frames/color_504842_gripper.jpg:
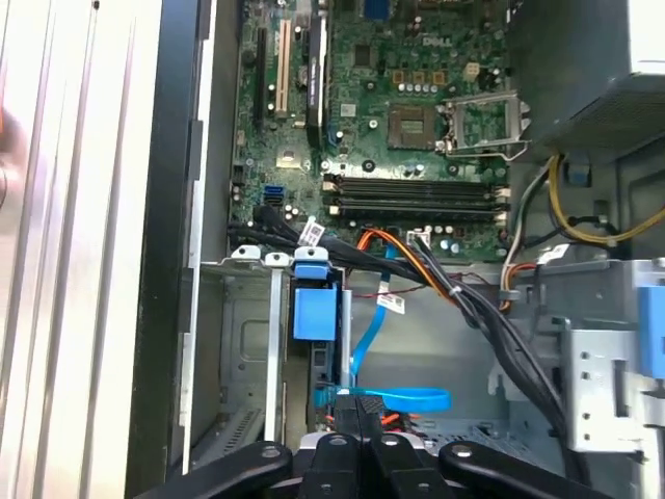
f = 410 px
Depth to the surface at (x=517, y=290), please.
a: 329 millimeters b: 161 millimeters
a
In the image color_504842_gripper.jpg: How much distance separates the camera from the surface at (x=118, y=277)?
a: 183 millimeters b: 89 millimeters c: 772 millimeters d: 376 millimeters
d
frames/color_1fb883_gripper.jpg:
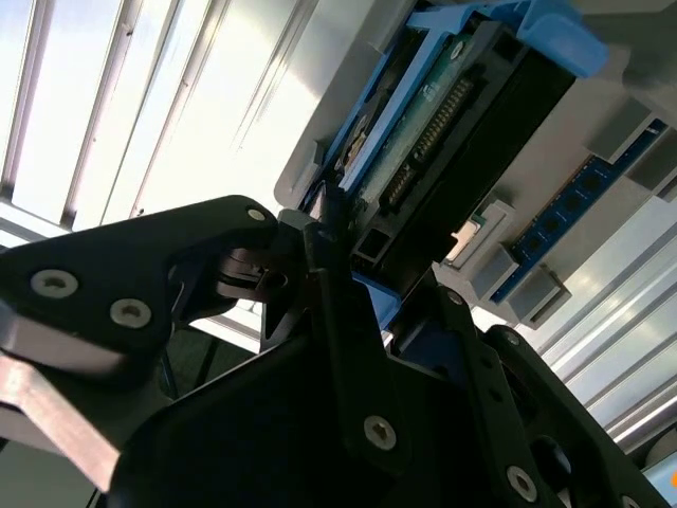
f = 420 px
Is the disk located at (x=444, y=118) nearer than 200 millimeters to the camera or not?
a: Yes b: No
a
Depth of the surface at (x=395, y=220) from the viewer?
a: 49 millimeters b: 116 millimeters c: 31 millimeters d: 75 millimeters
b
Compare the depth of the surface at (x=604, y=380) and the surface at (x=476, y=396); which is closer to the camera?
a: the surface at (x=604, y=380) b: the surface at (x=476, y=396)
b
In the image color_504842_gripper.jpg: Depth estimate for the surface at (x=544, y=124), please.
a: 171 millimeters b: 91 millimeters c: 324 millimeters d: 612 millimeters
c
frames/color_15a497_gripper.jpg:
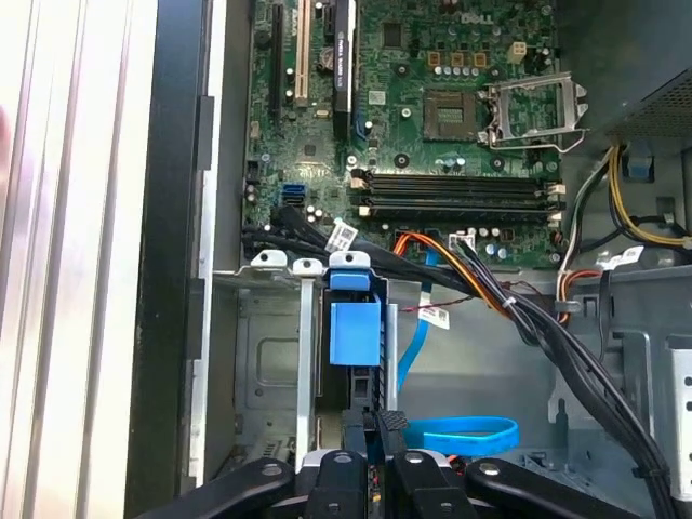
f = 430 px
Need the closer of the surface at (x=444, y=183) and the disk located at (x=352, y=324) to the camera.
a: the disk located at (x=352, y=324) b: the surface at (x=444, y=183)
a
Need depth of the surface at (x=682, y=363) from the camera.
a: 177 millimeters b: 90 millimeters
a
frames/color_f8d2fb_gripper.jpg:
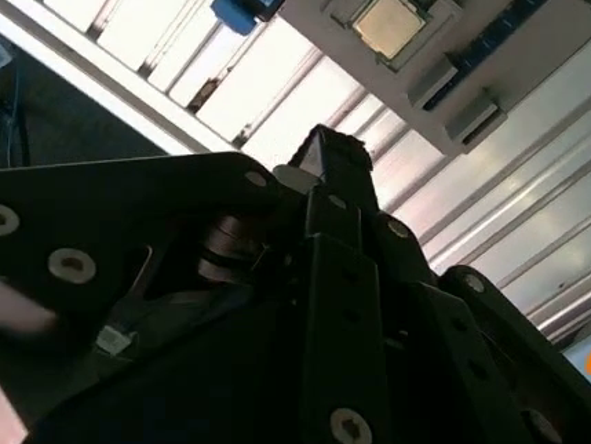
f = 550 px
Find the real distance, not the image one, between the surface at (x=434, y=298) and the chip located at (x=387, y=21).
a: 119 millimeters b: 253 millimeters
b
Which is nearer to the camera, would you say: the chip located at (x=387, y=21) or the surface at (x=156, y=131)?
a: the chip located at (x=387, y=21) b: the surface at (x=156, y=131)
a
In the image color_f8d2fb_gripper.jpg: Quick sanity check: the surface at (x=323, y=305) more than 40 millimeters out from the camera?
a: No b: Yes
b
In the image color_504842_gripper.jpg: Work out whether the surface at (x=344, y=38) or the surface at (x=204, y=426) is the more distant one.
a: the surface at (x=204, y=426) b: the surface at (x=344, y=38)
b
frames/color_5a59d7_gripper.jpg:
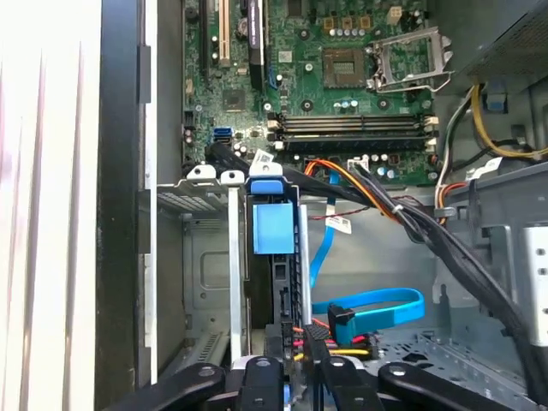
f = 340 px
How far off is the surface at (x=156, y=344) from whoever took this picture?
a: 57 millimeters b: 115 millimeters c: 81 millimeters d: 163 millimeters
d
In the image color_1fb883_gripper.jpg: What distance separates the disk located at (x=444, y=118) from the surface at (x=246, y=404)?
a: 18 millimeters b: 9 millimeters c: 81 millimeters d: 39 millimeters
c
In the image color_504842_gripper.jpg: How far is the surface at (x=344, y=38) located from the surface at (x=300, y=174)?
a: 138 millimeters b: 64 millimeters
a
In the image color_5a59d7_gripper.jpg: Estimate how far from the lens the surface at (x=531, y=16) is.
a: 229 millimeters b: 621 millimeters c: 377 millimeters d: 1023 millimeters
a
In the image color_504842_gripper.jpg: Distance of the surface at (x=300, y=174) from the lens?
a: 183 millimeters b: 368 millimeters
b
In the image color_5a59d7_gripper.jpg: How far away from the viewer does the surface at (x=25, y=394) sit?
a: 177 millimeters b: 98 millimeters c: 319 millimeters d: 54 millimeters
c
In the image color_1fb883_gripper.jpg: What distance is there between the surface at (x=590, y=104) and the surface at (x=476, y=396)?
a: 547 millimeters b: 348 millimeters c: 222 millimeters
c
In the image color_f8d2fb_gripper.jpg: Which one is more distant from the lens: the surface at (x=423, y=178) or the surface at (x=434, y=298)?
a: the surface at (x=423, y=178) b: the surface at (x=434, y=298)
a
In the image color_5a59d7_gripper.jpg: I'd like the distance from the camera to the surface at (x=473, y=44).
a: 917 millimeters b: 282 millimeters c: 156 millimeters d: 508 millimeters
b
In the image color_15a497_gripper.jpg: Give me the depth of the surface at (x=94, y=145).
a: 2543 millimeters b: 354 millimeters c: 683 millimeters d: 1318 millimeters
b
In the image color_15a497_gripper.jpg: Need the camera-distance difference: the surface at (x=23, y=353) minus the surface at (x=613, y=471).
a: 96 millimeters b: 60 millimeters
b
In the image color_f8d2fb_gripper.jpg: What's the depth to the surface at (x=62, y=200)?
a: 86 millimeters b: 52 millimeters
a
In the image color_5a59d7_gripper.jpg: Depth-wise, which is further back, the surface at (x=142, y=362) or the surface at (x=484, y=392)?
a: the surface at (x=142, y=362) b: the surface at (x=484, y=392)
b
